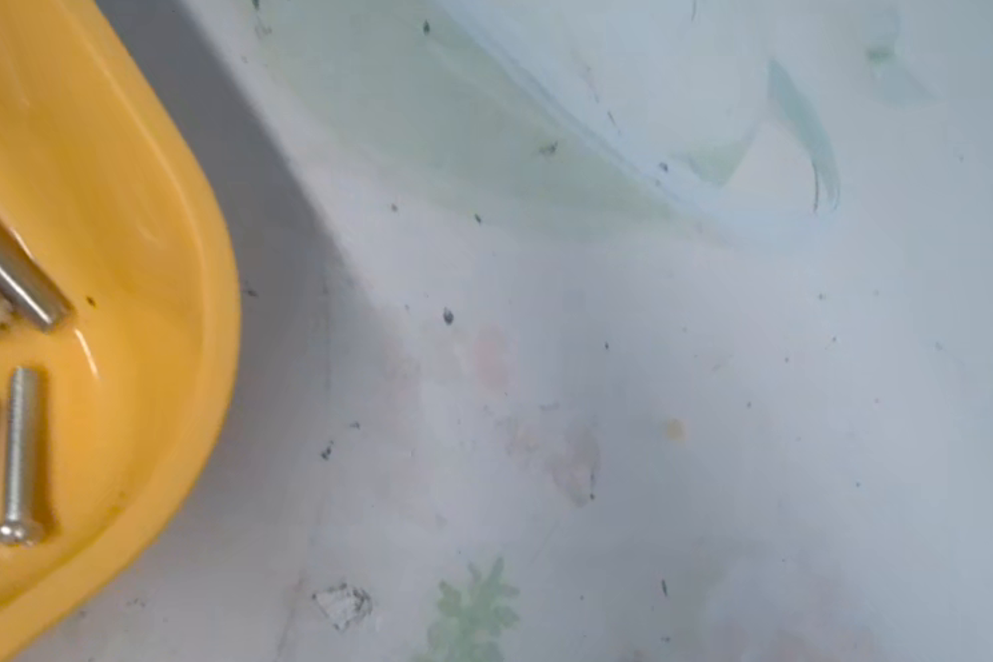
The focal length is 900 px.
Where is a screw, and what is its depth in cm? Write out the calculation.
Pixel: (28, 425)
Edge pixels: (18, 367), (18, 545)
Apparent size = 545 - 367 = 178 px
True size ~ 3.5 cm
Distance = focal length * true size / apparent size = 900 * 3.5 / 178 = 17.7 cm
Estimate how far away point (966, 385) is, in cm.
33.1
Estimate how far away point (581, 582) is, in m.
0.239
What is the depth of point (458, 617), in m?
0.221
